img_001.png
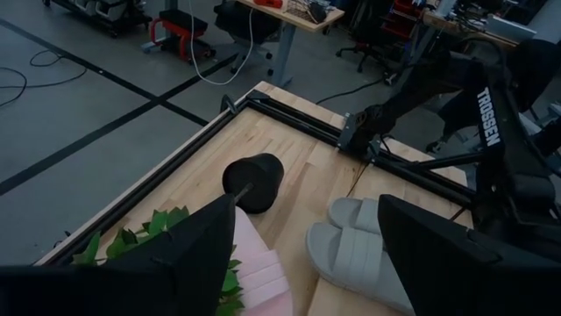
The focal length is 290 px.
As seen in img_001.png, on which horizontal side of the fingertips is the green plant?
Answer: left
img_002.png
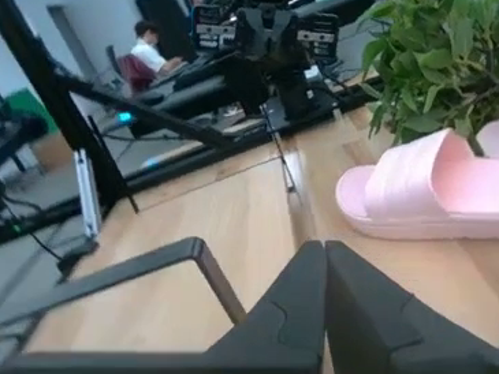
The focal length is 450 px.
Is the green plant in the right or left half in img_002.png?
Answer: right
